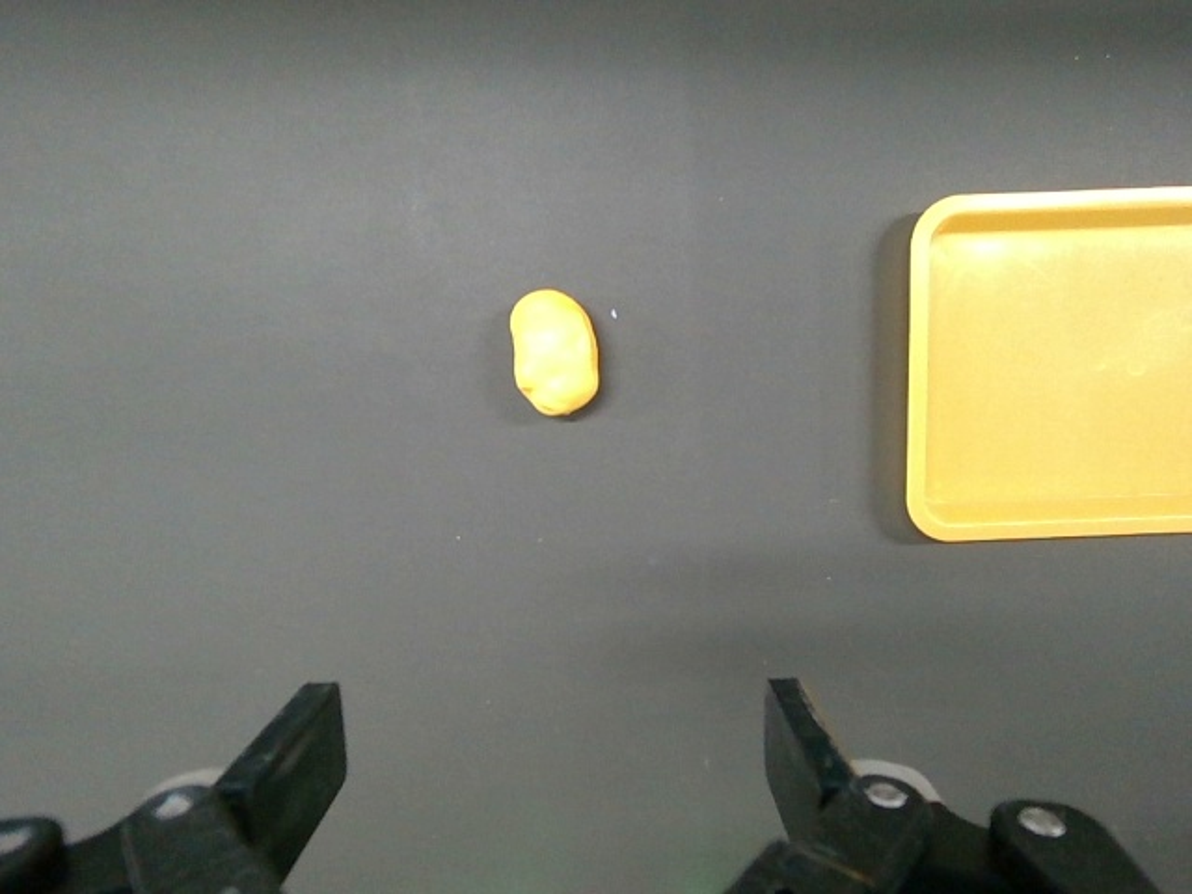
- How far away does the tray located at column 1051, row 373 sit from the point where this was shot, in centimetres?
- Looks like 57.2 cm.
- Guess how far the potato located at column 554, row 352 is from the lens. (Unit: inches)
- Estimated at 20.7 in.
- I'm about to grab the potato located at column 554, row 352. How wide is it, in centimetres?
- About 6.4 cm.
